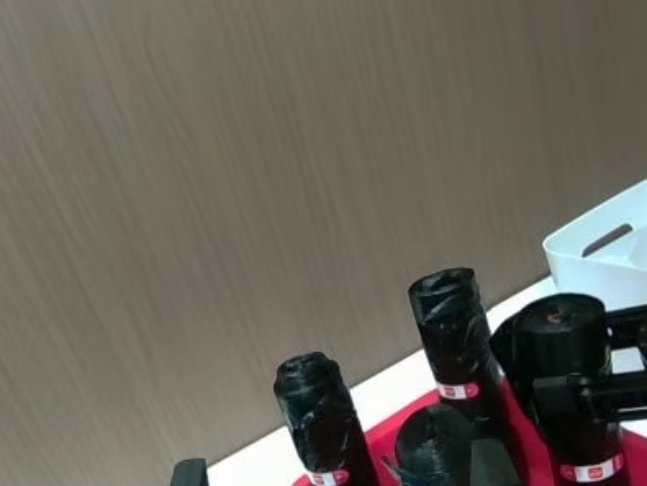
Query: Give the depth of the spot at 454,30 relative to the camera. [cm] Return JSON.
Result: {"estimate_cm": 64.4}
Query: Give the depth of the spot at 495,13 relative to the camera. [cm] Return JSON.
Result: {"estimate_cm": 66.3}
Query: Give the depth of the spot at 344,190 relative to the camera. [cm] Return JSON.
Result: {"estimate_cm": 61.7}
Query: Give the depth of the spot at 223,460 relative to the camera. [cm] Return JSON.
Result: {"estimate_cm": 60.3}
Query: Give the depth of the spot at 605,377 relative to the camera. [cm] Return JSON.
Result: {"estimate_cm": 32.2}
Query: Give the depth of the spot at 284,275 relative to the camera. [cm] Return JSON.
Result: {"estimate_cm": 60.2}
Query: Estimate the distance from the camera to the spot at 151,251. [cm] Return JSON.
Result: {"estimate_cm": 54.1}
